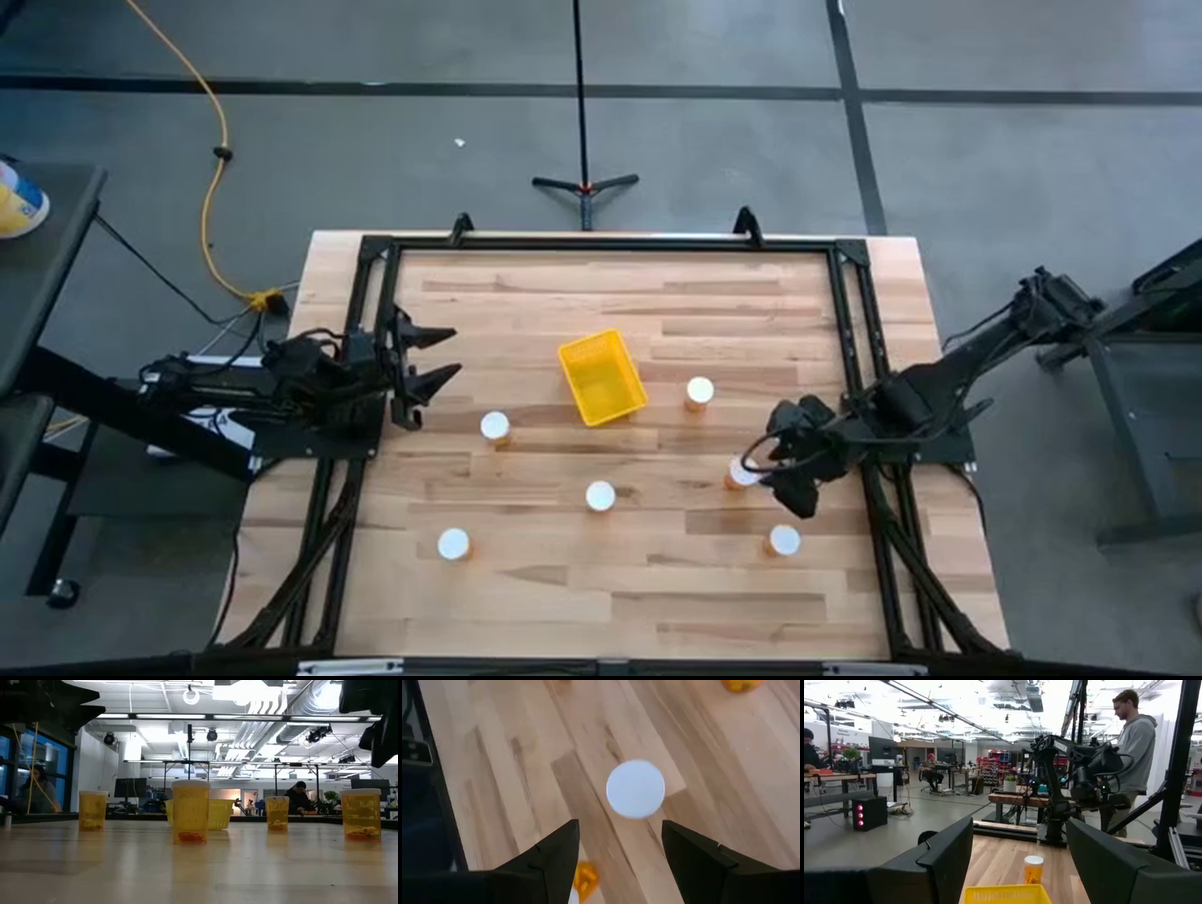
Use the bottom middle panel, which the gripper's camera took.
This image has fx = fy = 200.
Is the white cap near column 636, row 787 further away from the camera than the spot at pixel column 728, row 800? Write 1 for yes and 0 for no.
0
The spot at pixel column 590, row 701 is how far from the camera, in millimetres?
244 millimetres
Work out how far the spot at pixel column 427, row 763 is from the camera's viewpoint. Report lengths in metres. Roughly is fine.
0.32 metres
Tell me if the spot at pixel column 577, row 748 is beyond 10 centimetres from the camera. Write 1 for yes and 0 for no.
1
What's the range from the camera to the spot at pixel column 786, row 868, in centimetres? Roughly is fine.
17 centimetres
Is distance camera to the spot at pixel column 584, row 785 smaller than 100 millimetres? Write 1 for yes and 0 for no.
0
